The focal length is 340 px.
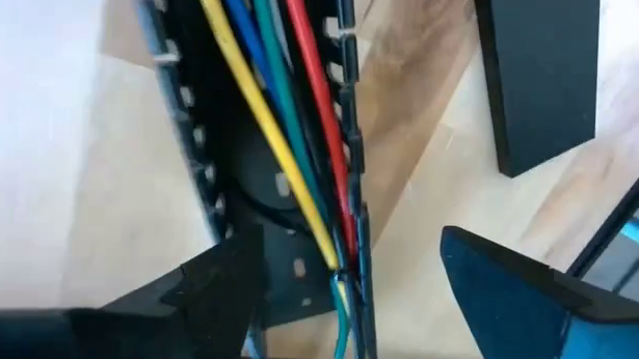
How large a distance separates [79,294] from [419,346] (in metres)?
0.205

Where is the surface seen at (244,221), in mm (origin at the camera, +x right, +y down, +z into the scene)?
(-32, 18, 145)

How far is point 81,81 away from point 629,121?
0.855ft

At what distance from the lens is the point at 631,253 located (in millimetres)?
239

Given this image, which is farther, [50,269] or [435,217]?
[435,217]

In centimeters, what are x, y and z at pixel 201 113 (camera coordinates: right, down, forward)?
(-4.3, -2.4, 12.2)

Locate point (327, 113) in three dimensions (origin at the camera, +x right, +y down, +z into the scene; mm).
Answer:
(3, -23, 115)

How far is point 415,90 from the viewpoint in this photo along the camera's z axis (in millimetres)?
145

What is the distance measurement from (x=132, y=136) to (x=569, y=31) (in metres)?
0.187

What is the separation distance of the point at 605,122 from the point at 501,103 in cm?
7.6

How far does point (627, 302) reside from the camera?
0.060 meters

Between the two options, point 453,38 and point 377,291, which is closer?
point 453,38

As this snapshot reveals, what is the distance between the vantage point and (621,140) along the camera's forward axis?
0.612 ft

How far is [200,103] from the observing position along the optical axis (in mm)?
121

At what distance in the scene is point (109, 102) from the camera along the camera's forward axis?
0.120 m

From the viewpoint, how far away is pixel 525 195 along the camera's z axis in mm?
188

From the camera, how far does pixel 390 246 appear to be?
181 millimetres

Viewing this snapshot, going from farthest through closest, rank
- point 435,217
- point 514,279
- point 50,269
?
point 435,217, point 50,269, point 514,279

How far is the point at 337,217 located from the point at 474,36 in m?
0.095

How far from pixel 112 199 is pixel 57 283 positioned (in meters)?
0.050

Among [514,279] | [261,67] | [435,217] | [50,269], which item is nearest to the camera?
[514,279]

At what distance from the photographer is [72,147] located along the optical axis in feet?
0.405
